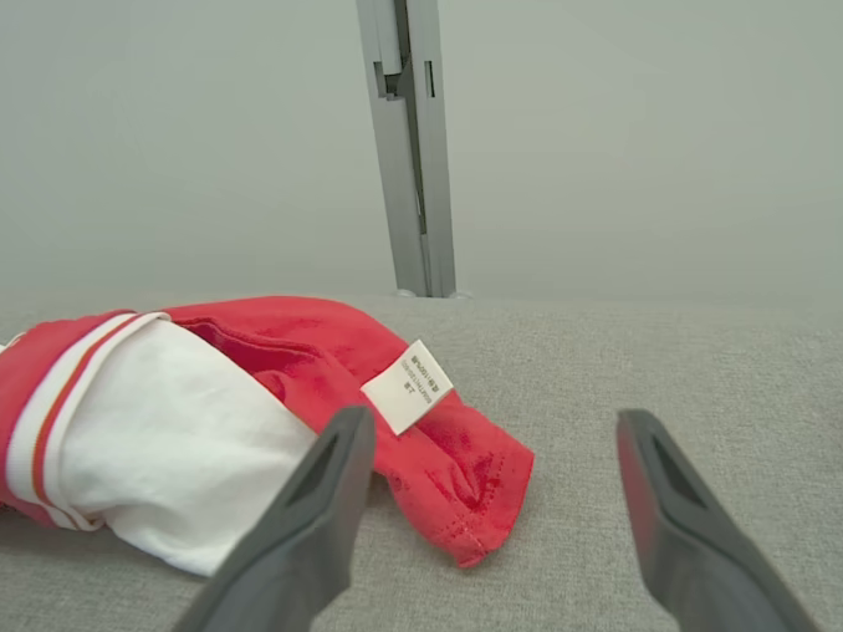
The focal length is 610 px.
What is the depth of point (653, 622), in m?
0.211
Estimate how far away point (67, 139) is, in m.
0.740
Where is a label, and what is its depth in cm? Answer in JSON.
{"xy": [404, 392], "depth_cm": 24.3}
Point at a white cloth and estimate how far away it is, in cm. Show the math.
Pixel: (183, 448)
Opposite edges: (114, 531), (236, 366)
Apparent size = √((236 - 114)² + (531 - 366)²) = 205 px
True size ≈ 7.7 cm
Distance = focal length × true size / apparent size = 610 × 7.7 / 205 = 22.9 cm
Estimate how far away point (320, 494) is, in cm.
8.8
